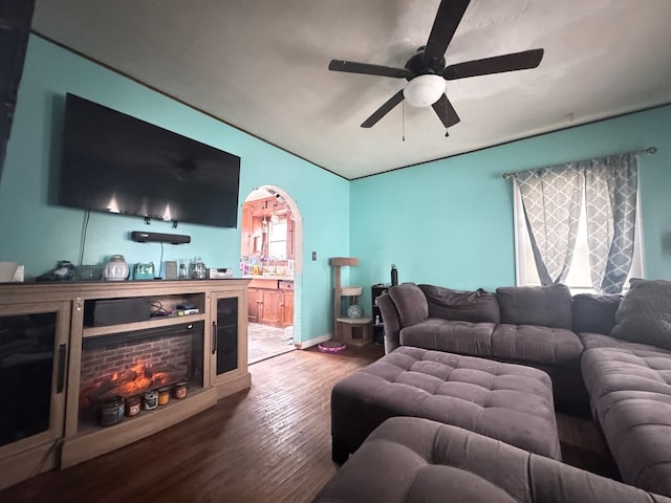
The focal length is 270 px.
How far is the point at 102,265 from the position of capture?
196 cm

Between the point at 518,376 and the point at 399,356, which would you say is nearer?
the point at 518,376

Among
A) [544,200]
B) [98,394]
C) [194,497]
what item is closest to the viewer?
[194,497]

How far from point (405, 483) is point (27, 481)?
191cm

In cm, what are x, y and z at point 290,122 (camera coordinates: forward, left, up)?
(286, 47, 137)

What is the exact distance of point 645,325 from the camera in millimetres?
2004

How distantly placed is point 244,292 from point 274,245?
322 cm

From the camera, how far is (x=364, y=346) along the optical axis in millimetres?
3787

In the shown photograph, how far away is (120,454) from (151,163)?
199cm

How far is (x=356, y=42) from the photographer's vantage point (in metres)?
1.87

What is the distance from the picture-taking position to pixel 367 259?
4391 mm

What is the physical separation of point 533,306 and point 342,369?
2.01 metres

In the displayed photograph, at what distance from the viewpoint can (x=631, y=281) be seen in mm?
2328

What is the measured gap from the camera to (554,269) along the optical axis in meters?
2.90

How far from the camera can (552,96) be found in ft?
8.03

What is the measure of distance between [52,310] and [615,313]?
3993mm

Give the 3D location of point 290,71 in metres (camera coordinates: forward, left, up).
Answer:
(2.13, 0.35, 1.42)

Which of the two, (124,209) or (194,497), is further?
(124,209)

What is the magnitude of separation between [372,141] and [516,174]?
5.71 ft

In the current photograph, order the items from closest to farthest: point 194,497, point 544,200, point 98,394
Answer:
point 194,497, point 98,394, point 544,200

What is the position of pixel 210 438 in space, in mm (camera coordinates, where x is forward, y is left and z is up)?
(1700, 791, -1181)

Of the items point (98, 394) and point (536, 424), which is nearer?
point (536, 424)

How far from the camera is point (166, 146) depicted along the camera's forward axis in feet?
7.39
